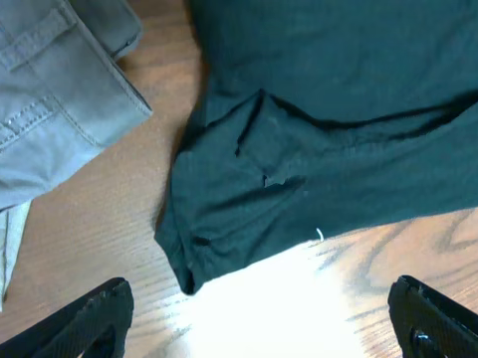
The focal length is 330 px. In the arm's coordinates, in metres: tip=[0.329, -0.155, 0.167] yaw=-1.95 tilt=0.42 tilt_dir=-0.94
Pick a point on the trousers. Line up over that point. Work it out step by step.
Trousers: at (10, 89)
Spot straight below the gripper: (212, 200)
Gap right in the image: about -0.112 m
Gap up in the image: about 0.072 m
Image right, in the arm's axes = (cos(yaw), sin(yaw)) = (cos(-1.95), sin(-1.95)) = (-0.370, -0.929)
Image up, in the arm's axes = (-sin(yaw), cos(yaw)) = (0.929, -0.370)
Move = gap right * image right + gap up * image up = -0.112 * (-0.370, -0.929) + 0.072 * (0.929, -0.370) = (0.108, 0.077) m
New position = tip + move = (0.329, -0.155) + (0.108, 0.077) = (0.437, -0.078) m
Distance to move = sqrt(0.108^2 + 0.077^2) = 0.133 m
Lined up already (within 0.02 m)? 0.133 >= 0.02, so no
